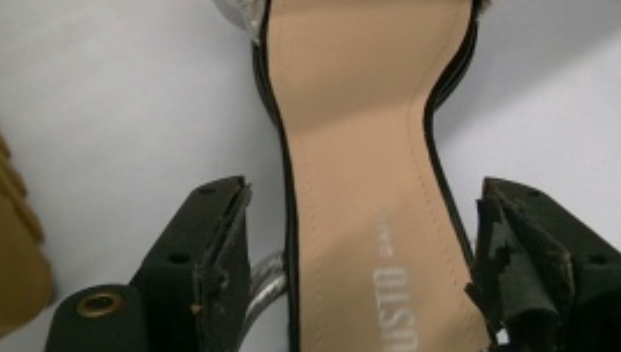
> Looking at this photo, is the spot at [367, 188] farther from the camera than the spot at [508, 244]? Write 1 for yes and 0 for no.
1
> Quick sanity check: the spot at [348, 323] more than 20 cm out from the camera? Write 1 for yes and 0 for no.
0
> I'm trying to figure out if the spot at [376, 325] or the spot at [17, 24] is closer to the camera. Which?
The spot at [376, 325]
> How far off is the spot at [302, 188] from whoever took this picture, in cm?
14.4 cm
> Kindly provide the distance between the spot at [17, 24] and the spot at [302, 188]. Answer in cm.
15.2 cm
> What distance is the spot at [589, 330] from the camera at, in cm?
7.2 cm
